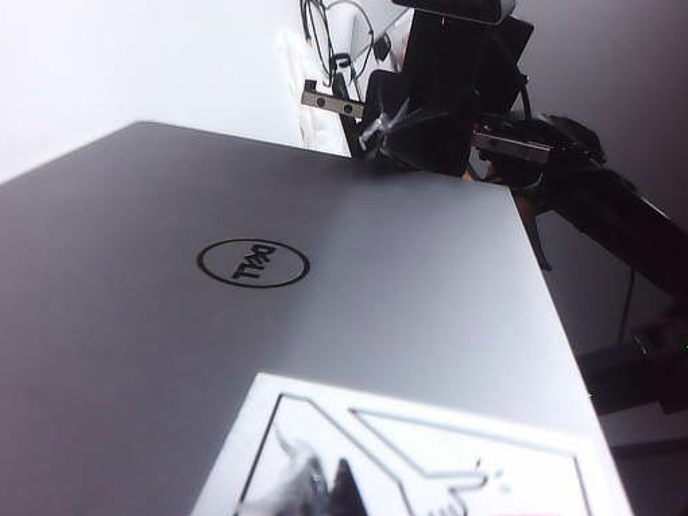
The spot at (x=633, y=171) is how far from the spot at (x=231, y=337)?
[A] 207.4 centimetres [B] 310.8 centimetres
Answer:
B
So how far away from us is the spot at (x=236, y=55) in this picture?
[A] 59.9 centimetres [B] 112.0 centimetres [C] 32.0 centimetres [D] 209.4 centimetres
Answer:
A
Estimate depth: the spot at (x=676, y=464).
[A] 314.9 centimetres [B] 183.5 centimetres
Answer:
A
